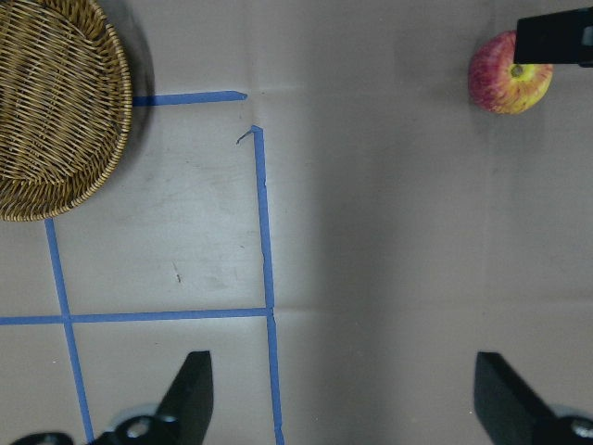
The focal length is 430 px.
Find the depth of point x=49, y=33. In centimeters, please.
41.8
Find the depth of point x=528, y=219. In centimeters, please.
45.1
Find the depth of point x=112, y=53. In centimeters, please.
40.2
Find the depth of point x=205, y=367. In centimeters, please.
13.2
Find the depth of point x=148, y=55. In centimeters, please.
42.5
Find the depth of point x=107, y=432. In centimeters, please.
9.7
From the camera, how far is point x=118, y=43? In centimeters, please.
38.7
